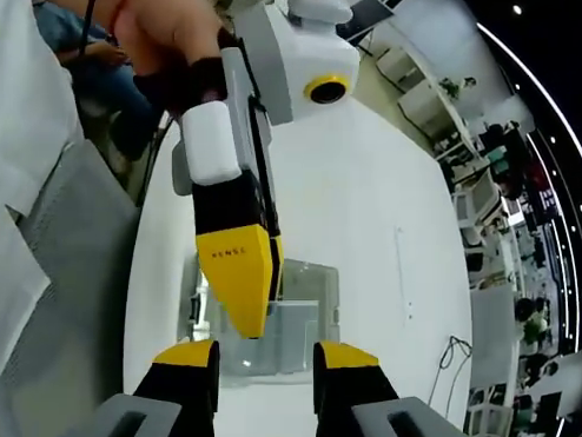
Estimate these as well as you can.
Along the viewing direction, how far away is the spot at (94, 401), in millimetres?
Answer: 158 mm
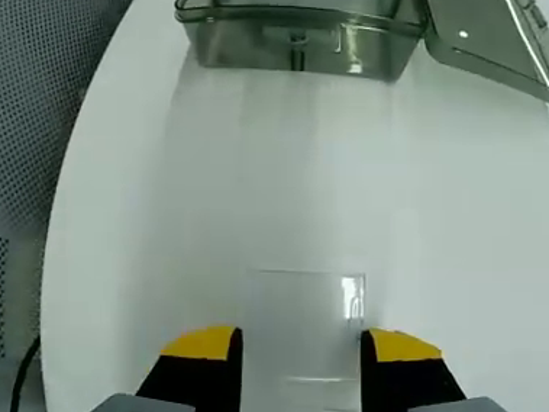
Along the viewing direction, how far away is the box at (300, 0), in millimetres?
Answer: 159 mm
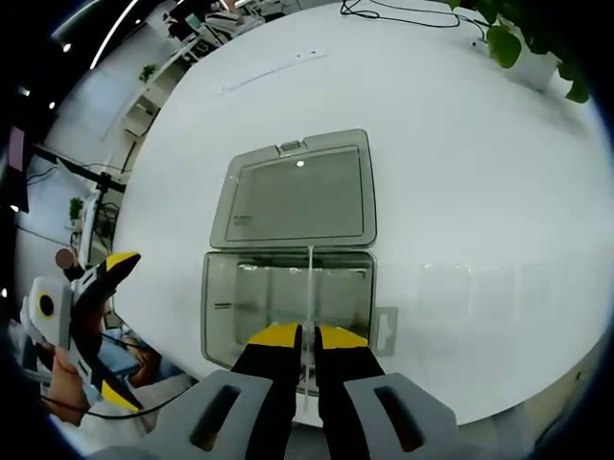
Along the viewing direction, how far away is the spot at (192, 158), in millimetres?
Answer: 328 mm
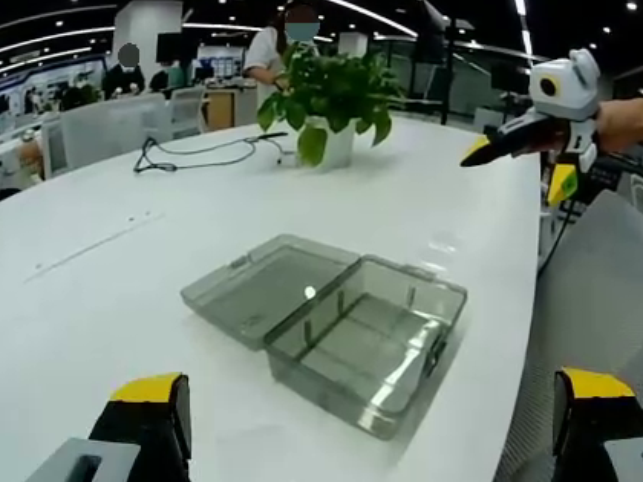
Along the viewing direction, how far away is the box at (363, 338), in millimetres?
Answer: 294 mm
